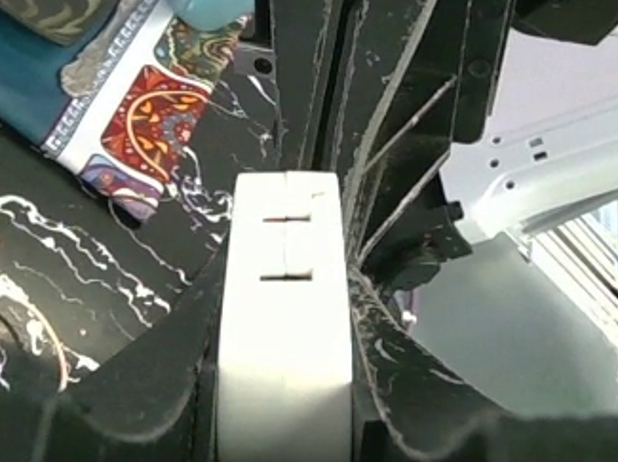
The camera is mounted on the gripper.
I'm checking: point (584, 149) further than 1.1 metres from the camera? no
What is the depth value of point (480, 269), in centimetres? 80.4 centimetres
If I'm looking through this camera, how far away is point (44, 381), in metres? 0.424 metres
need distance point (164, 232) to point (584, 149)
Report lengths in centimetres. 29.0 centimetres
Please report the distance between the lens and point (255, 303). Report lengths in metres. 0.098 metres
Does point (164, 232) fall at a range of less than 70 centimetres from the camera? yes
